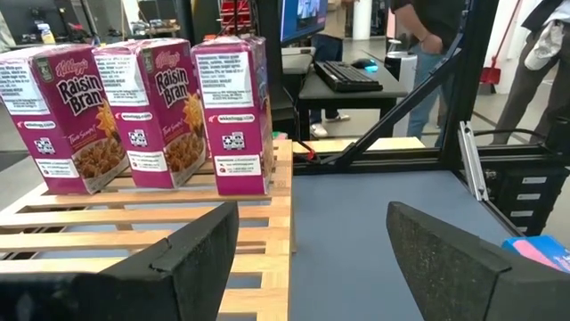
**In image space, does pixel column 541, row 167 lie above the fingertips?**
yes

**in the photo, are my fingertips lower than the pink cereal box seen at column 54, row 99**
yes

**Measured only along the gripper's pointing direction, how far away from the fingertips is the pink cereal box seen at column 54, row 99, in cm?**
around 13.2 cm

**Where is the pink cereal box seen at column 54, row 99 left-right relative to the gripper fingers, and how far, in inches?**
left: 7.7 in

